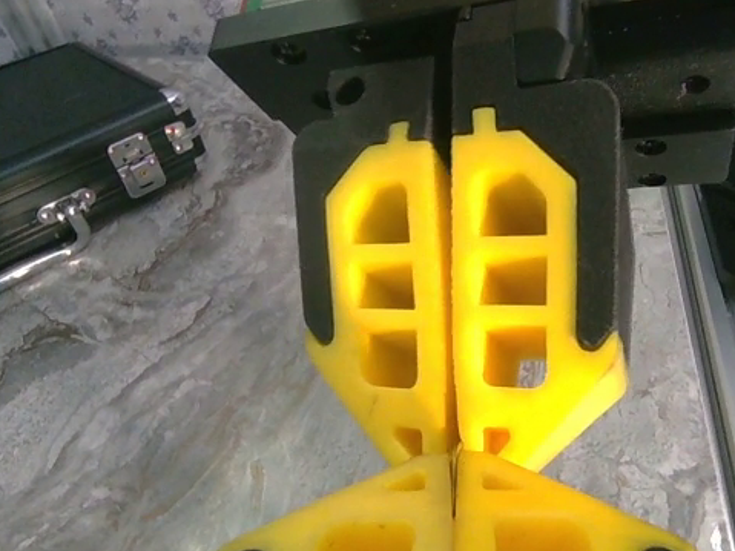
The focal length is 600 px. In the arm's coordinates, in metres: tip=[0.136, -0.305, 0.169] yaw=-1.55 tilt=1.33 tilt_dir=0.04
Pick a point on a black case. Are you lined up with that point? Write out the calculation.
Black case: at (46, 126)
Where the gripper would land, going straight down: below the picture
Offset right in the picture ≈ -0.276 m
Offset up in the picture ≈ 0.313 m
Picture right, in the arm's axes = (cos(yaw), sin(yaw)) = (cos(-1.55), sin(-1.55)) = (0.021, -1.000)
Picture up, in the arm's axes = (-sin(yaw), cos(yaw)) = (1.000, 0.021)
Move = offset right * picture right + offset up * picture up = -0.276 * (0.021, -1.000) + 0.313 * (1.000, 0.021) = (0.307, 0.283) m
Goal = tip + move = (0.136, -0.305) + (0.307, 0.283) = (0.443, -0.022) m
Distance to move = sqrt(0.307^2 + 0.283^2) = 0.418 m
Lined up (within 0.02 m)? 0.418 >= 0.02, so no
